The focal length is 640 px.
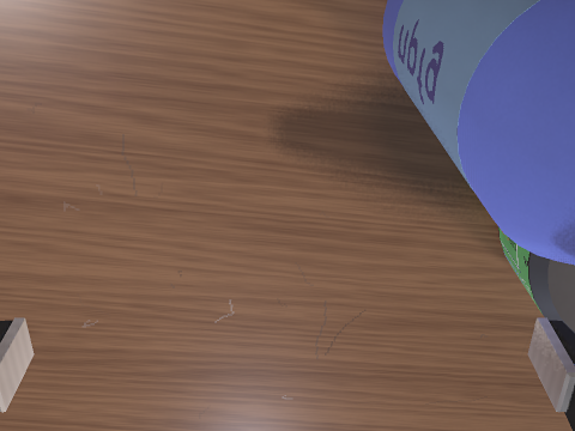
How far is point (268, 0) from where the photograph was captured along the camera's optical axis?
0.179 m

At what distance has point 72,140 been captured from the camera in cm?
19.6

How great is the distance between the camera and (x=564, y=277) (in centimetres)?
19.1

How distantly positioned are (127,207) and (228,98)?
1.98 inches

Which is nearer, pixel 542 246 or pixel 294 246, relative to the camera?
pixel 542 246

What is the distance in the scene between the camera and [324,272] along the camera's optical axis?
0.228 metres

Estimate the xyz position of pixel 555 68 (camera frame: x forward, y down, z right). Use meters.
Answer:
(0.099, -0.023, 0.041)

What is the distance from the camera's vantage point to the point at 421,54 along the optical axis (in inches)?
5.75

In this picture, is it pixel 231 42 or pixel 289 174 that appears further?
pixel 289 174

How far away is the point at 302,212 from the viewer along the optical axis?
0.215 m

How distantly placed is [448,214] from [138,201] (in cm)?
10.4

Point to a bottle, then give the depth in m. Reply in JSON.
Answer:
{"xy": [549, 120], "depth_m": 0.099}

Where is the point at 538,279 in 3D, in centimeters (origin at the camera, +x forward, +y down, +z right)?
(19.4, 1.9, 7.6)

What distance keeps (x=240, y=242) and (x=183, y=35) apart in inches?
2.84

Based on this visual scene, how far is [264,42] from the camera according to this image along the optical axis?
18.5 centimetres

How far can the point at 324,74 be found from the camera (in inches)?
7.53

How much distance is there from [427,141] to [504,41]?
0.309ft
